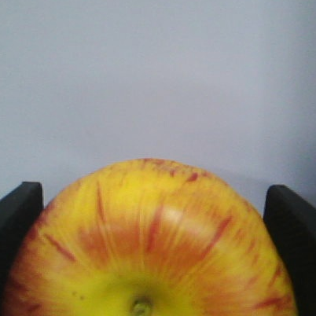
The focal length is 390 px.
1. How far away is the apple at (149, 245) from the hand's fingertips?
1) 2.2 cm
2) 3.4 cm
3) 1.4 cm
2)
